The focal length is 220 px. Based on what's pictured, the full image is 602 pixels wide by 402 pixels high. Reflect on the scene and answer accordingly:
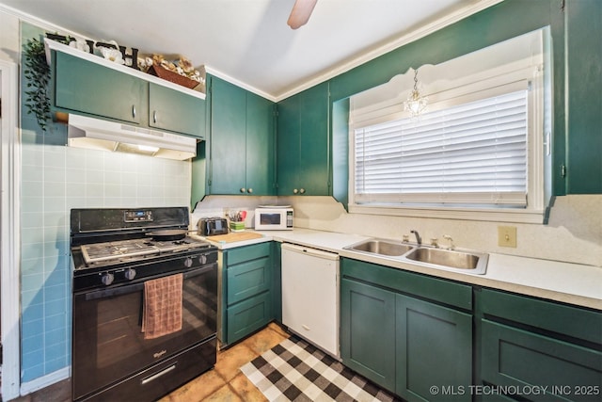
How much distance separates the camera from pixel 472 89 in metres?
1.56

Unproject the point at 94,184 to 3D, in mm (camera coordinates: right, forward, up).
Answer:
(-1611, 1707, 132)

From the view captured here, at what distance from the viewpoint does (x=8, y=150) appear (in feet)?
4.59

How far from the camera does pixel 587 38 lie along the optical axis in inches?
41.1

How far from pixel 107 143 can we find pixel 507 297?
2.60 metres

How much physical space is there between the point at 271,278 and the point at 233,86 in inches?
79.1

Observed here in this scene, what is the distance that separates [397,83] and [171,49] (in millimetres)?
1941

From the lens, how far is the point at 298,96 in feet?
8.05

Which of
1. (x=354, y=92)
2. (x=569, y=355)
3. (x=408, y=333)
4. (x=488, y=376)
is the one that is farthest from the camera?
(x=354, y=92)

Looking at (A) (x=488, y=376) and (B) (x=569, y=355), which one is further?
(A) (x=488, y=376)

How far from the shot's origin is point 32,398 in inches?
55.8

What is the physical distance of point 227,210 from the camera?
8.48 feet

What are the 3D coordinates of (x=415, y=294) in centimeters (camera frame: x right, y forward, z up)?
(67, 129, -55)

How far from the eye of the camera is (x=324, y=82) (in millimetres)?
2215

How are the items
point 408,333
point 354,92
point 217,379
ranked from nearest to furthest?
1. point 408,333
2. point 217,379
3. point 354,92

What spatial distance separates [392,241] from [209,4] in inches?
86.6

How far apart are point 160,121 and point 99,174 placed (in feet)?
2.08

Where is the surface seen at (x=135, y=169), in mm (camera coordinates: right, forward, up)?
(-1439, 1907, 271)

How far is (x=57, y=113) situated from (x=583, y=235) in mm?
3260

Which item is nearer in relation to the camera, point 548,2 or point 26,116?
point 548,2

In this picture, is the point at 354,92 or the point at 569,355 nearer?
the point at 569,355

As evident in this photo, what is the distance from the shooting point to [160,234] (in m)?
1.77

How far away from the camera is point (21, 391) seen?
4.70ft
